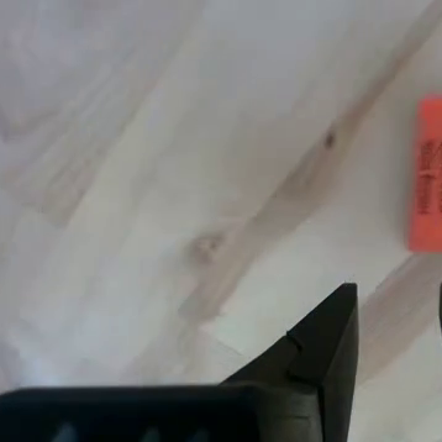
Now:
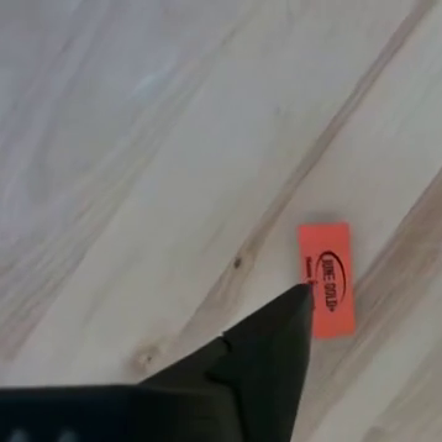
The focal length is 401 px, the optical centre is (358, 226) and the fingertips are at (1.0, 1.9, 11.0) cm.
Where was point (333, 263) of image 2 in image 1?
out of view
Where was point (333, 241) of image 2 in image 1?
out of view
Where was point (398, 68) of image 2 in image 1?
out of view
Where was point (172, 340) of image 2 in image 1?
[240, 229]
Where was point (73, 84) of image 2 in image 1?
out of view
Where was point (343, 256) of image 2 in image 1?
out of view
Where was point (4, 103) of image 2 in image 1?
out of view
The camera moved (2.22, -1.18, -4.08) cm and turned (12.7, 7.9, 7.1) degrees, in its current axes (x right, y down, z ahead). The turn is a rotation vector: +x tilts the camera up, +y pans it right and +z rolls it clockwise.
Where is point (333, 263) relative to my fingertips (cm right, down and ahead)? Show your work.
Same point in image 1: out of view, so can't triangulate
Estimated depth ≈ 16.0 cm
Right of the camera = (x - centre x) * depth / focal length = (333 - 358) * 16.0 / 401 = -1.0 cm
Down from the camera = (y - centre y) * depth / focal length = (263 - 226) * 16.0 / 401 = 1.5 cm
Offset = (right, down, depth) - fingertips = (-1.0, 1.5, 16.0) - (1.0, 1.9, 11.0) = (-2.0, -0.4, 5.0) cm
Would closing now pinch that exact spot? no
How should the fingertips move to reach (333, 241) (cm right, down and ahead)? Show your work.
Same point in image 1: out of view, so can't triangulate
Estimated depth ≈ 15.9 cm
Right of the camera = (x - centre x) * depth / focal length = (333 - 358) * 15.9 / 401 = -1.0 cm
Down from the camera = (y - centre y) * depth / focal length = (241 - 226) * 15.9 / 401 = 0.6 cm
Offset = (right, down, depth) - fingertips = (-1.0, 0.6, 15.9) - (1.0, 1.9, 11.0) = (-2.0, -1.3, 4.9) cm
Would closing now pinch that exact spot? no
